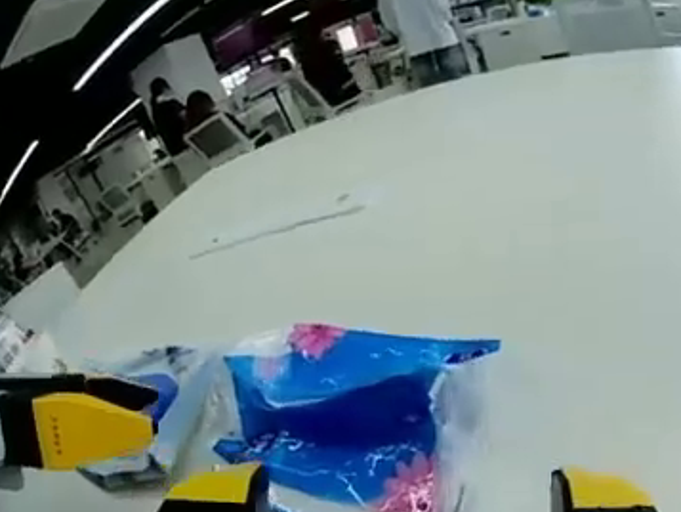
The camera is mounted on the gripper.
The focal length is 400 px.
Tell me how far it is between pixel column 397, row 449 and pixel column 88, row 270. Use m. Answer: 5.733
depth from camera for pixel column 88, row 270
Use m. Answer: 4.702
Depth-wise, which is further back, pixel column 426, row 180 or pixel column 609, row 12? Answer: pixel column 609, row 12
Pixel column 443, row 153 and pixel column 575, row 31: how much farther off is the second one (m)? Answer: 0.851
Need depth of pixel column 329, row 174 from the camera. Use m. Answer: 0.547
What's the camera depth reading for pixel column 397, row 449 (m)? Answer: 0.147
